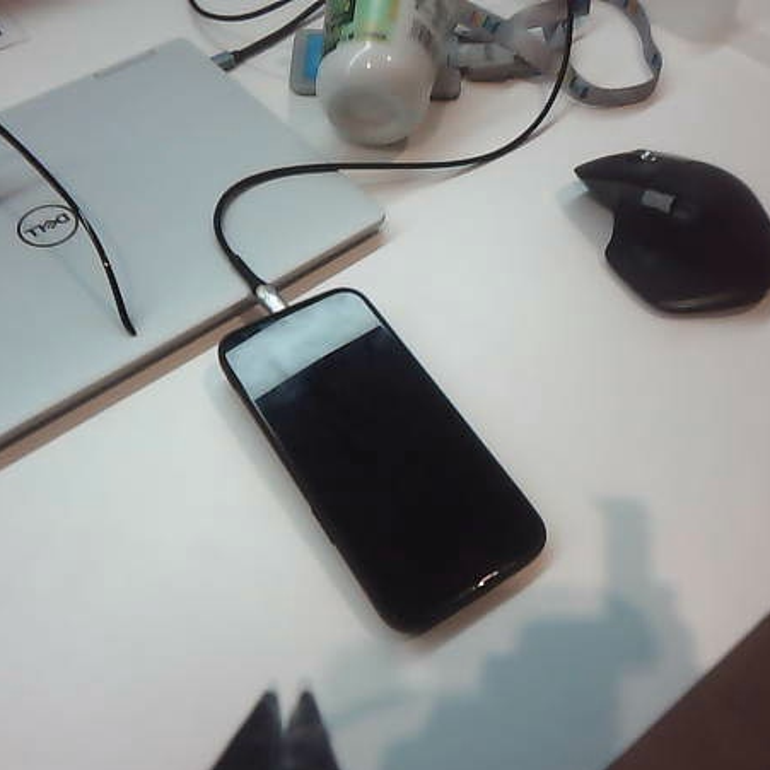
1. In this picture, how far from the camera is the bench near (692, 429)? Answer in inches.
14.5 in.
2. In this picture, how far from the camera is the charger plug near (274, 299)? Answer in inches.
15.1 in.
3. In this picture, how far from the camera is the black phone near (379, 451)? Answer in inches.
13.5 in.
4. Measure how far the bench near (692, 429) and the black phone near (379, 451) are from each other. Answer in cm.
15.1 cm.
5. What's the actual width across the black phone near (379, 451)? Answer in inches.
3.2 in.
